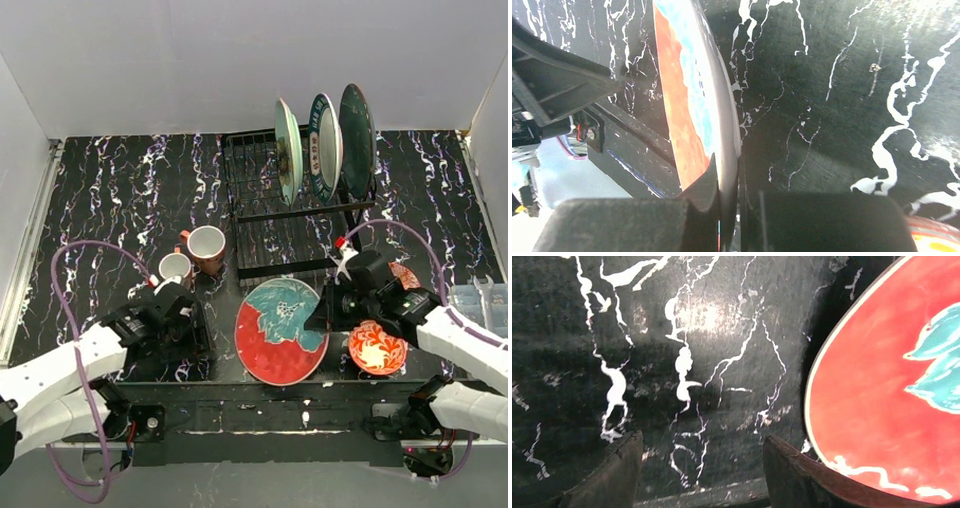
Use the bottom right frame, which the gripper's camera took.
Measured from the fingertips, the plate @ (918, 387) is 0.14 metres away.
